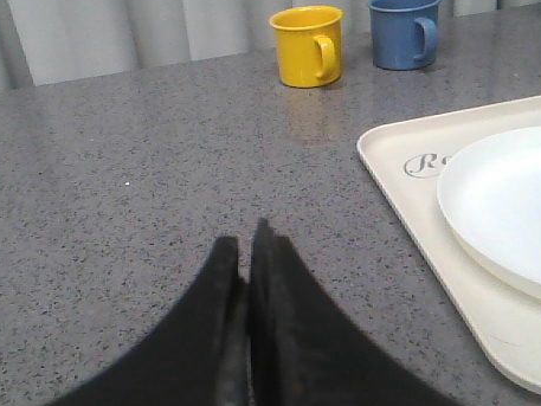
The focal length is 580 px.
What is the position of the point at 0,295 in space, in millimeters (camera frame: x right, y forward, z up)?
(-174, 380, -59)

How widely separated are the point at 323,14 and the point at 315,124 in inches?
5.94

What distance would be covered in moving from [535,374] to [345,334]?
9.38 inches

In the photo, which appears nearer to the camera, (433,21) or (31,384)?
(31,384)

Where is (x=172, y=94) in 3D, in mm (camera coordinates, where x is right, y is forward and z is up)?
(-110, 638, 121)

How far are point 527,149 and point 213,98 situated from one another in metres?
0.316

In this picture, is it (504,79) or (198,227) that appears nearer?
(198,227)

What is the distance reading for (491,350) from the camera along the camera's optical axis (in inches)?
11.28

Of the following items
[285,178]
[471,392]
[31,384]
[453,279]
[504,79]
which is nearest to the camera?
[471,392]

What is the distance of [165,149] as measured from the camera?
52.4cm

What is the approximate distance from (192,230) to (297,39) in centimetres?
25.6

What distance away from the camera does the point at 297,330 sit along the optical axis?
3.28 inches

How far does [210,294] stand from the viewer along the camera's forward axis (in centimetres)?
9.6

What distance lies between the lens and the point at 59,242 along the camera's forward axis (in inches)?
16.59

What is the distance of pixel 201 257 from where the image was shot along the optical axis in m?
0.387

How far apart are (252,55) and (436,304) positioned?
0.470 m

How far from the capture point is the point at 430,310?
1.071 feet

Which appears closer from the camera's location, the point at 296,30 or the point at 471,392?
the point at 471,392

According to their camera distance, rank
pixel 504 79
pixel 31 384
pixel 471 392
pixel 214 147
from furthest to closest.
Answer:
pixel 504 79 → pixel 214 147 → pixel 31 384 → pixel 471 392

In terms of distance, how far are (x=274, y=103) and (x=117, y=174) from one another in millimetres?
178

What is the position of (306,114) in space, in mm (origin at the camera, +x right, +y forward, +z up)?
(34, 553, 85)

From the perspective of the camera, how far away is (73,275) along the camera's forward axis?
387 mm

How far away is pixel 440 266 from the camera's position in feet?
1.109
